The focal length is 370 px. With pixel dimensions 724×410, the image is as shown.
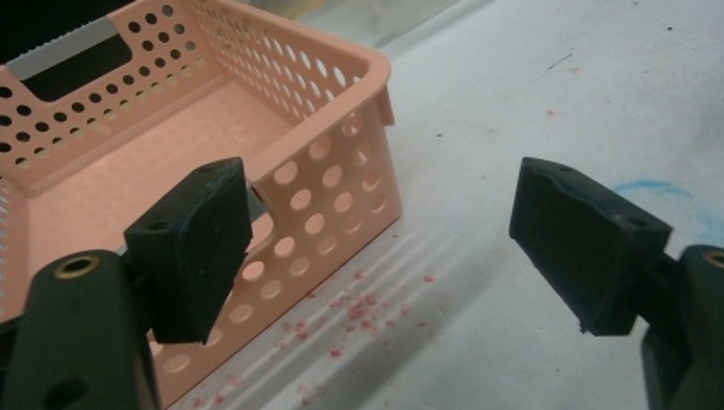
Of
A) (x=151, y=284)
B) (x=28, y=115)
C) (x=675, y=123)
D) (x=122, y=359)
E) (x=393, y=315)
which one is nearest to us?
(x=122, y=359)

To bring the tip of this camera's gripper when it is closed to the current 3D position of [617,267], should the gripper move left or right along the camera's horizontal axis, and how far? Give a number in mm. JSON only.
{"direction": "right", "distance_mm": 45}

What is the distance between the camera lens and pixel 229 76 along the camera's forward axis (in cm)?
33.4

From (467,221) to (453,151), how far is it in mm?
51

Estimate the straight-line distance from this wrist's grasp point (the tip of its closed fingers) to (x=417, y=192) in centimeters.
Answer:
9.2

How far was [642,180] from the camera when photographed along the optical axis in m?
0.166

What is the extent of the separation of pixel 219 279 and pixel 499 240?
12.4 cm

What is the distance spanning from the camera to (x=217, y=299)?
3.35 inches

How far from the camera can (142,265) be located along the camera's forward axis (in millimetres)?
71

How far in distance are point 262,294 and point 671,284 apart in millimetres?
131

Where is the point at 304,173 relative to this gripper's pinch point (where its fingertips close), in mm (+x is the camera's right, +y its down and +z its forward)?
(-25, -7, 23)

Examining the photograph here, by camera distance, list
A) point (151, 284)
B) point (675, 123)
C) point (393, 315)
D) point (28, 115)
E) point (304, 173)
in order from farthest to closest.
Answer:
point (28, 115) → point (675, 123) → point (393, 315) → point (304, 173) → point (151, 284)

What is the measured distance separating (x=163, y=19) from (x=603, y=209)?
1.163 ft

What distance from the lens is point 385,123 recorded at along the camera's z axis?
144 millimetres

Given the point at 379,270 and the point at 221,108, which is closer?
the point at 379,270

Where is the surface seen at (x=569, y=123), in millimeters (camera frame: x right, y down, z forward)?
(112, -44, 200)

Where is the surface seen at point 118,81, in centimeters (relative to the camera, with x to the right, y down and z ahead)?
(-20.5, -10.5, 30.9)

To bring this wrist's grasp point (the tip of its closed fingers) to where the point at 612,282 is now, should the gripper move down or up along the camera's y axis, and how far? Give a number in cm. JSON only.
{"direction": "down", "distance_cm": 2.0}

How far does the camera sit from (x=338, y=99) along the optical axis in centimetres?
12.1

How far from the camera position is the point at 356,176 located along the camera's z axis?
0.149m

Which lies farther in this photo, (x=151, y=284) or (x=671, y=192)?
(x=671, y=192)

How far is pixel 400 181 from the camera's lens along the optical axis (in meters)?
0.205

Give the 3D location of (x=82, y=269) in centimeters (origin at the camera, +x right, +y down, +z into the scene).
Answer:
(-5.2, 1.2, 6.8)

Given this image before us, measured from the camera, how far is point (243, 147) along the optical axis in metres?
0.264

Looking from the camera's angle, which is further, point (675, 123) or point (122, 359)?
point (675, 123)

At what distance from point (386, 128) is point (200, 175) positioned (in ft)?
0.529

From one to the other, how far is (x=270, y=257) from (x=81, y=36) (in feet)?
0.907
